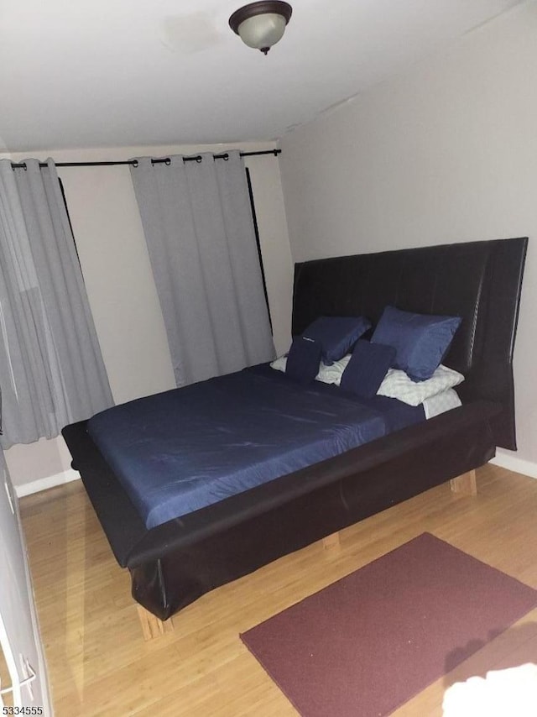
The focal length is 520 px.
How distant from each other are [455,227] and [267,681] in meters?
2.58

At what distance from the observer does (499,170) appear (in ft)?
9.21

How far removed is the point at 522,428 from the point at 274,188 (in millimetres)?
2928

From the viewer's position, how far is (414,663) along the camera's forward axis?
73.6 inches

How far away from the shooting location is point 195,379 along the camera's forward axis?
4.36m

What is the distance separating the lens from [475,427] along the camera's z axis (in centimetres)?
281

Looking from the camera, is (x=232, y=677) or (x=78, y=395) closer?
(x=232, y=677)

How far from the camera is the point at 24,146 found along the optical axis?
140 inches

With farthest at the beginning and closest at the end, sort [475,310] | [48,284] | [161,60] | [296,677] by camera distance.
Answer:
[48,284] → [475,310] → [161,60] → [296,677]

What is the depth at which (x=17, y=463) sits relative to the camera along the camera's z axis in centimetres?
391

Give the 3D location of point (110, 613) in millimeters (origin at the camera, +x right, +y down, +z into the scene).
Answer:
(-737, 1187, 2441)

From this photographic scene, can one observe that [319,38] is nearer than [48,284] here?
Yes

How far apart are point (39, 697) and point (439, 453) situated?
79.1 inches

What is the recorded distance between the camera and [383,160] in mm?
3523

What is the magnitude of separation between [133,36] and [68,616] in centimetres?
259

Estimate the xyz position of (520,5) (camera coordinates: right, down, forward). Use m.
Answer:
(1.21, -1.70, 2.52)

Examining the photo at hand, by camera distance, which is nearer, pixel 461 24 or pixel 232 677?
pixel 232 677

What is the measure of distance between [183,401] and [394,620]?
1.89 meters

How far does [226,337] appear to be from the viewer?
4.45m

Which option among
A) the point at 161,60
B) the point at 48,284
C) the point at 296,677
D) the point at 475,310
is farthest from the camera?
the point at 48,284

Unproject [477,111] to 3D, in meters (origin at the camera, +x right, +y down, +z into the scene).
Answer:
(1.14, -1.34, 2.84)

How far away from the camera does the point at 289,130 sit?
13.9 ft

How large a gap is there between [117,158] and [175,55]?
5.88 feet
